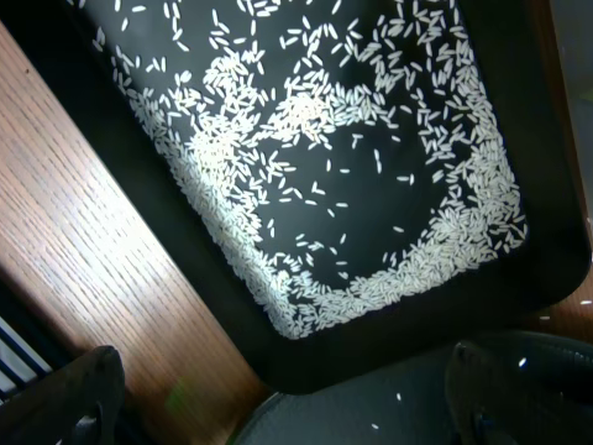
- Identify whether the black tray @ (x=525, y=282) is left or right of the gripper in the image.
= right
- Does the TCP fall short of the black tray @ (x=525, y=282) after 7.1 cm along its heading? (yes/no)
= yes
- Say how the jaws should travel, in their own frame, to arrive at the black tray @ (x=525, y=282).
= right 13.4 cm, down 5.5 cm, forward 11.5 cm
